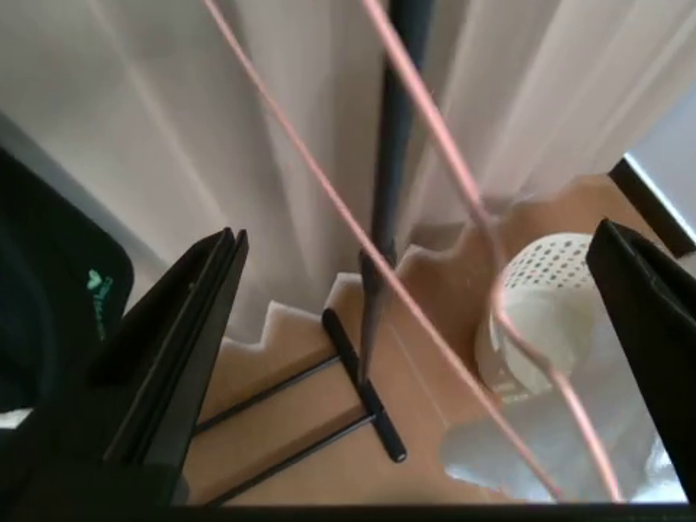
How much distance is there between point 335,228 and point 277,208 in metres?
0.217

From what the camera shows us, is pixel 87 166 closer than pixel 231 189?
Yes

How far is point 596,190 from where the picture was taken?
143.0 cm

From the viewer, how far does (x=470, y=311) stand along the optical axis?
4.142ft

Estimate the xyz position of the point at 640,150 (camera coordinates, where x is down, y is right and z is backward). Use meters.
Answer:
(-0.328, 0.860, -1.331)

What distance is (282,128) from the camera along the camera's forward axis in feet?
1.864

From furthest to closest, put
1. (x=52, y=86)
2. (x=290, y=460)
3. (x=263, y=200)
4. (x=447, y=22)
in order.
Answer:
(x=290, y=460) → (x=263, y=200) → (x=447, y=22) → (x=52, y=86)

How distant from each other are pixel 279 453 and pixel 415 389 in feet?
1.176

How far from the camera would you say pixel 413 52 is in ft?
0.693

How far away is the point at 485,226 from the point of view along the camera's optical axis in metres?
1.356

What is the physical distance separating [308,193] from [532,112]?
44.1 centimetres

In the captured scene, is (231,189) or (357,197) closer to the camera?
(231,189)

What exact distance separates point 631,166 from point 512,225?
0.413 meters

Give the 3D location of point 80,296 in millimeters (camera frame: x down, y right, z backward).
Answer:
(37, -277, -508)

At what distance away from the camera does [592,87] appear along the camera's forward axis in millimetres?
826

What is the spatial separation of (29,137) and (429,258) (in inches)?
41.48

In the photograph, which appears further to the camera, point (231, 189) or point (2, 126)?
point (231, 189)

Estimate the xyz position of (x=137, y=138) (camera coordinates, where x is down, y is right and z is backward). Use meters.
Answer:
(-0.122, -0.209, -0.485)

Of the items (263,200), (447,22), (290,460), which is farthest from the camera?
(290,460)

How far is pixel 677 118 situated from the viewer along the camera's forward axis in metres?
1.173

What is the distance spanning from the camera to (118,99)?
0.440 meters

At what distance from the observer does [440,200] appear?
1064mm

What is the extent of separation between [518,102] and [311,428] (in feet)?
2.788
